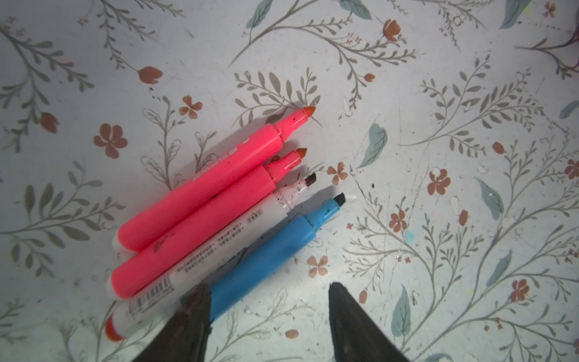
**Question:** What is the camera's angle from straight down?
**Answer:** 11 degrees

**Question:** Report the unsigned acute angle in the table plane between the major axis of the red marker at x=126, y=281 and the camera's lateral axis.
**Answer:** 35 degrees

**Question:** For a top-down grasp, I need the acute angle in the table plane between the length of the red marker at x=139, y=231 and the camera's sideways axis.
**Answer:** 34 degrees

